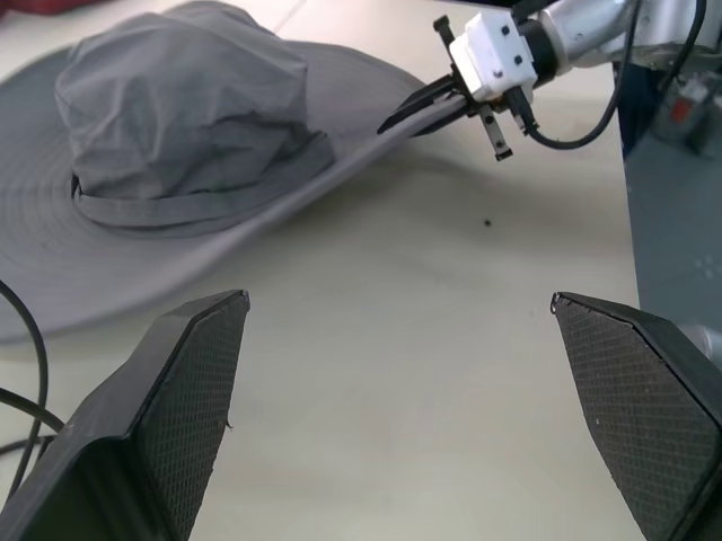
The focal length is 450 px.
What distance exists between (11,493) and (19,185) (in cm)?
21.6

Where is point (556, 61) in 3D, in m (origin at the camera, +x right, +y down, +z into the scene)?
(0.135, -0.146, 0.299)

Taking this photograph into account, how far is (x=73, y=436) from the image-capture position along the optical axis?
57 mm

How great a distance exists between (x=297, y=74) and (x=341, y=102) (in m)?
0.117

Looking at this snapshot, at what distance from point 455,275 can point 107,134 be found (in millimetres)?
231

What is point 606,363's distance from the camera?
0.082 metres

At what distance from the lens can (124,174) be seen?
265mm

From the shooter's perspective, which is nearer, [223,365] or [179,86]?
[223,365]

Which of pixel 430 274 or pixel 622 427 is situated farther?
pixel 430 274

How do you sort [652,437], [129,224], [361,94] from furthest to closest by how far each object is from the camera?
[361,94], [129,224], [652,437]

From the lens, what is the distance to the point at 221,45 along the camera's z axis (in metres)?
0.262

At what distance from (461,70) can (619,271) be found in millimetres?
178

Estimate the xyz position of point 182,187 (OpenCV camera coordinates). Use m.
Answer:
(-0.113, -0.055, 0.280)

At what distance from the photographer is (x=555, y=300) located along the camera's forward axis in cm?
10.7

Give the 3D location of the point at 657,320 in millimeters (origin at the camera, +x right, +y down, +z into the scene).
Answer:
(52, 8, 77)

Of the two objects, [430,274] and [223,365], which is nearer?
[223,365]

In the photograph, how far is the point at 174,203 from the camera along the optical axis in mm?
282

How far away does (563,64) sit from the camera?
30.1cm

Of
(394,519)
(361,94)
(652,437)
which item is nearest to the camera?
(652,437)

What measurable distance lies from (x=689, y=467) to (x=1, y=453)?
0.910 feet

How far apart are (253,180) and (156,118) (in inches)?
2.74

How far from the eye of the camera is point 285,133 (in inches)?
11.59

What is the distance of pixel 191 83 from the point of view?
25.1 cm
